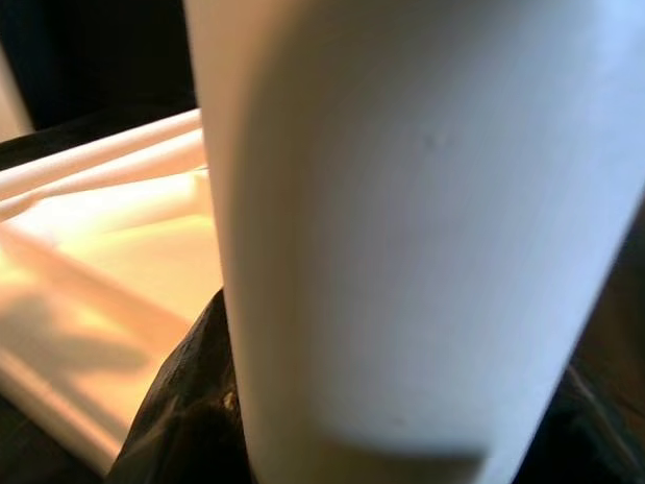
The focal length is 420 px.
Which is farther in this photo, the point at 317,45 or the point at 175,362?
the point at 175,362

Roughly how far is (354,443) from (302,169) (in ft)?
0.120

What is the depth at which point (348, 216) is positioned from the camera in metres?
0.049

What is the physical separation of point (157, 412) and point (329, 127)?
4.5cm

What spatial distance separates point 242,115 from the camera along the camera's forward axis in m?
0.049

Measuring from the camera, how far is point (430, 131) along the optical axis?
0.146 feet

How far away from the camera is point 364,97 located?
0.043 meters

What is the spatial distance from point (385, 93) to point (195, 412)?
48mm

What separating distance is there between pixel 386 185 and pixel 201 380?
0.126ft

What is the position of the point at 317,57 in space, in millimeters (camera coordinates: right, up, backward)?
(-1, 19, -42)

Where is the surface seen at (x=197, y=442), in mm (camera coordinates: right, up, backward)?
(-17, -27, -57)

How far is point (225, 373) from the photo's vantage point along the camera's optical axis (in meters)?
0.062

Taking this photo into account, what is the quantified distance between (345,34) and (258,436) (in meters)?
0.053

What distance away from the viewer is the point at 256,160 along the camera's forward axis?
0.050m

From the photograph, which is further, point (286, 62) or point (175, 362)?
point (175, 362)

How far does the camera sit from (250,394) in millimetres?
60

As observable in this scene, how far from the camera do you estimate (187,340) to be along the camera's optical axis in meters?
0.069

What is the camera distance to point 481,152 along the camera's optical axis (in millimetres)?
46

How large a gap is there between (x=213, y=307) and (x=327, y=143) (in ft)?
0.135

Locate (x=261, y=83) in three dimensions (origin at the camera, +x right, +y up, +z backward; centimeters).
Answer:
(-0.7, 1.7, -4.6)
